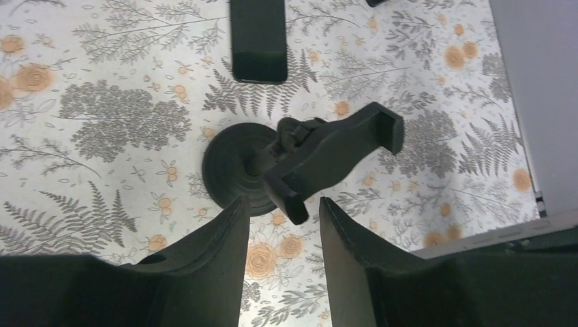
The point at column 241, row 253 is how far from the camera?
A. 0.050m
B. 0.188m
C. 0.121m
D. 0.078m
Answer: C
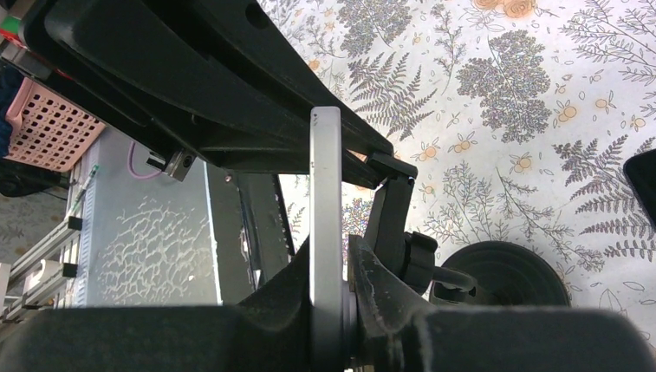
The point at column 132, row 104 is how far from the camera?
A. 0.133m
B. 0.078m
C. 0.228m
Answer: A
